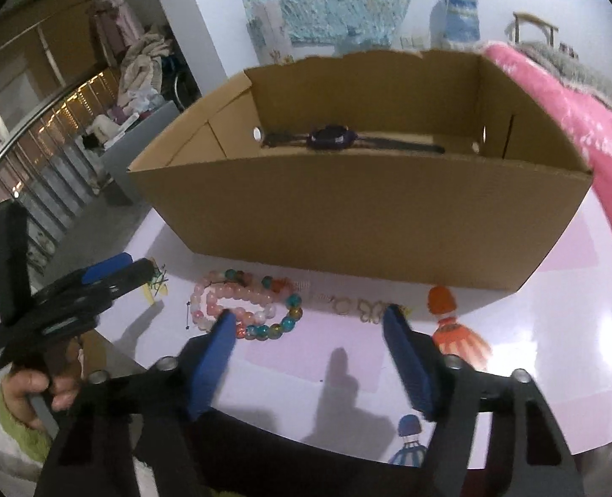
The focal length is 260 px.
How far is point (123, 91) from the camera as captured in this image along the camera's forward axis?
129.0 centimetres

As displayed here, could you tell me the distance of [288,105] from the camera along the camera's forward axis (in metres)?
0.312

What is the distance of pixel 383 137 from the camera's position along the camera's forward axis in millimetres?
292

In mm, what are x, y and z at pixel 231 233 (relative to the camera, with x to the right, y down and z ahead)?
(-59, -12, 199)

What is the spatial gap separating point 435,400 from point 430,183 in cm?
9.0

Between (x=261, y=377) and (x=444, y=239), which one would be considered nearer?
(x=444, y=239)

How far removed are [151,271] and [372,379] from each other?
178mm

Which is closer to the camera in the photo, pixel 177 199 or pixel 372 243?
pixel 372 243

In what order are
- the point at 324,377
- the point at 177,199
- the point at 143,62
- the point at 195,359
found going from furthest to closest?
the point at 143,62 > the point at 177,199 > the point at 324,377 > the point at 195,359

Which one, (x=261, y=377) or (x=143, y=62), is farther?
(x=143, y=62)

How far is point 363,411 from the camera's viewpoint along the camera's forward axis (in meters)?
0.137

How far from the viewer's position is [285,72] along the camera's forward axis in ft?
0.896

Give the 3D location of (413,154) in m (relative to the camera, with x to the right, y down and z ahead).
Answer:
(0.045, -0.039, 0.098)

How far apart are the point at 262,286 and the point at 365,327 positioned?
9.0 centimetres

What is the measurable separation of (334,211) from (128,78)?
6.884 feet

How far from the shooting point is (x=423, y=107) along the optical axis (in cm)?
25.3

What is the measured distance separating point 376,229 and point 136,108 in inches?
67.67

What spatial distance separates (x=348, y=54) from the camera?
232mm

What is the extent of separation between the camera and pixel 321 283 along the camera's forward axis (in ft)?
0.657

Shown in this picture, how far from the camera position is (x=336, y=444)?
128 mm

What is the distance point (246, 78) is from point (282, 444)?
39.2 cm

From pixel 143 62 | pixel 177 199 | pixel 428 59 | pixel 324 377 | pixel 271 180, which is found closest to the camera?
pixel 271 180

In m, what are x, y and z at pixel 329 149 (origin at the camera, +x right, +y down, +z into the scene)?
(0.028, -0.119, 0.297)
